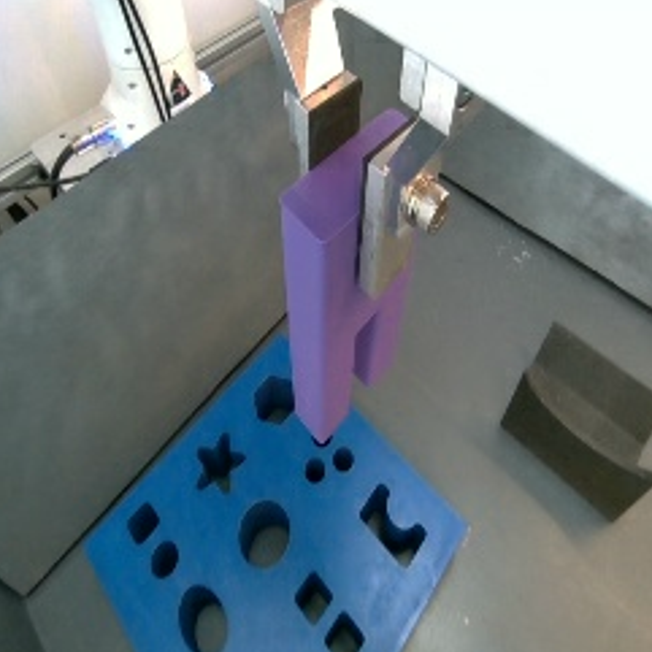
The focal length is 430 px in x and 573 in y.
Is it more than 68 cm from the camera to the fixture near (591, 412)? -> No.
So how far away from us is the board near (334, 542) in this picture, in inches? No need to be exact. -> Looks like 14 in.
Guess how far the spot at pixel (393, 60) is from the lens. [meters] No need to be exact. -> Depth: 0.61 m.
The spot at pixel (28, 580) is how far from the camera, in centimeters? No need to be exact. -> About 38 cm.
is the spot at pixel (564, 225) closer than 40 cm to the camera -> No.
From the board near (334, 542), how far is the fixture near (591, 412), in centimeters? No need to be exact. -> It comes to 30 cm.
